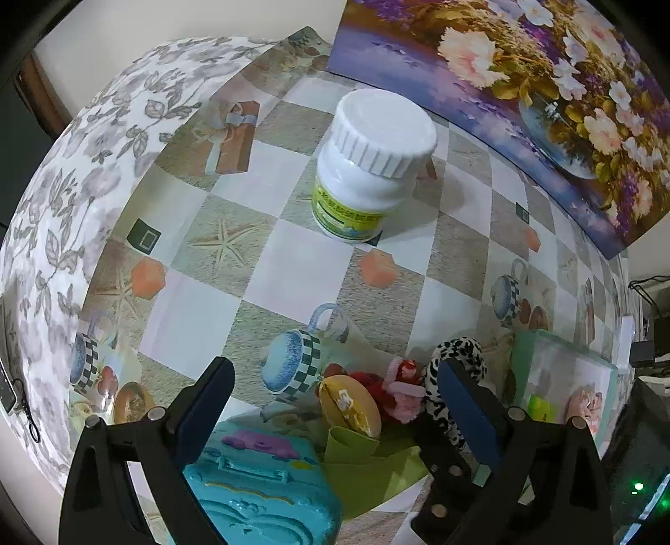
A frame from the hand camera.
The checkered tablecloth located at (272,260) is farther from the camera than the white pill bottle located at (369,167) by 0.074 m.
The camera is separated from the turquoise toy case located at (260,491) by 0.073 m.
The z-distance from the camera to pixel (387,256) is 0.194 m.
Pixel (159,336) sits 0.150 m from the camera.
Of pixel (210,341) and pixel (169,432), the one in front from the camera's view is pixel (169,432).
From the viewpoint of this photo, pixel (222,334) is 0.162 m away.
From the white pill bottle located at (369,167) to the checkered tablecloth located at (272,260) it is 0.100 m.
